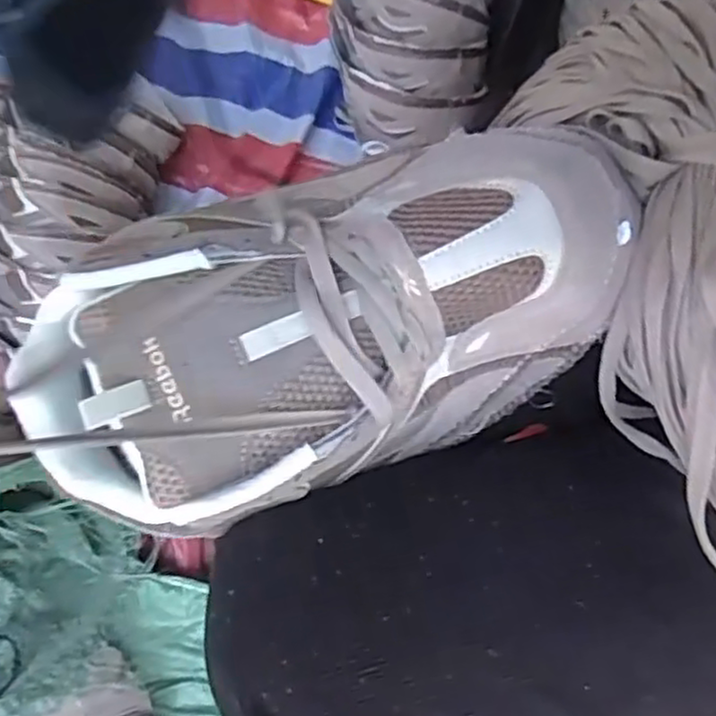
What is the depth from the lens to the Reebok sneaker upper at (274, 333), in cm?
30.0
